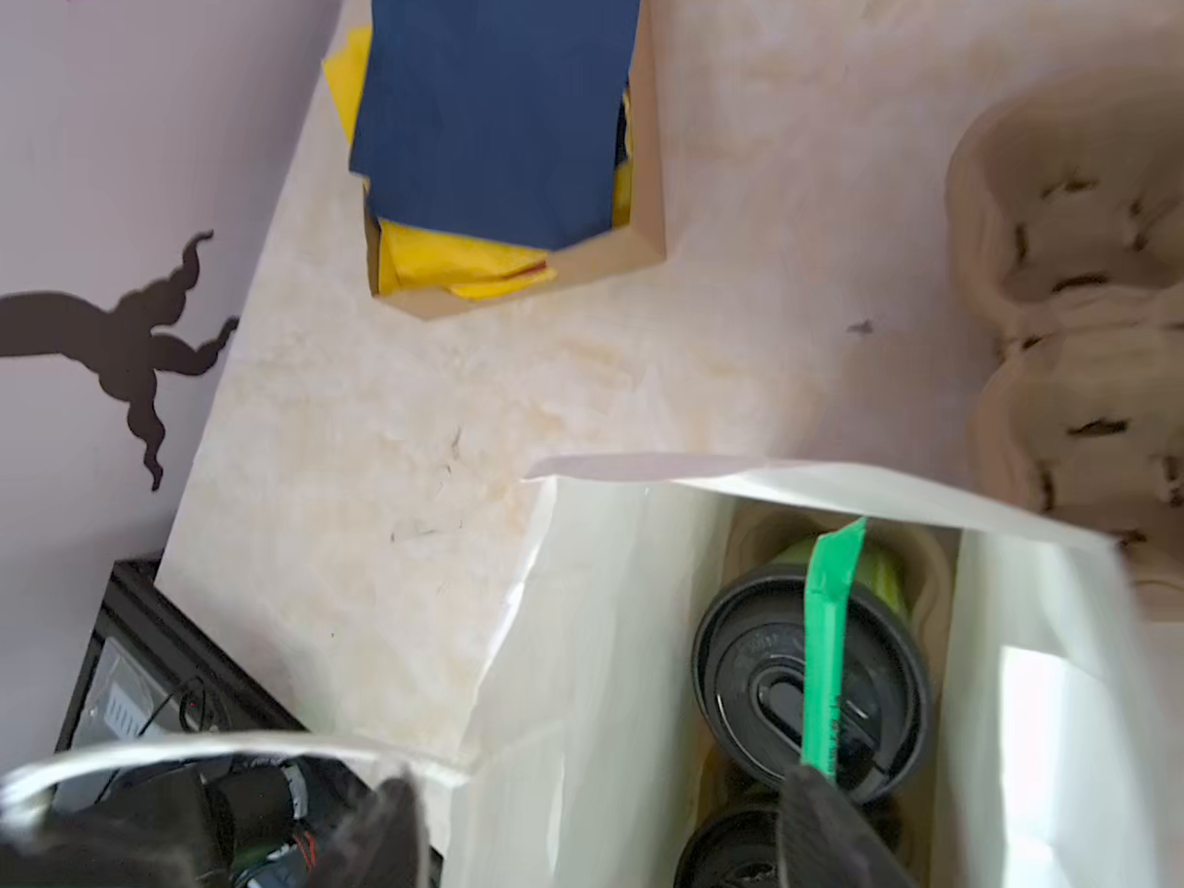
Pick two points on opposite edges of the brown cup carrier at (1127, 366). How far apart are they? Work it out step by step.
Physical size: about 21.6 cm
Opposite edges: (1071, 76), (1177, 618)
Size in the image = sqrt((1177 - 1071)^2 + (618 - 76)^2) = 552 px
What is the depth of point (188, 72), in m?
0.583
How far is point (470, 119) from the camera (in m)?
0.446
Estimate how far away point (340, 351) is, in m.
0.558
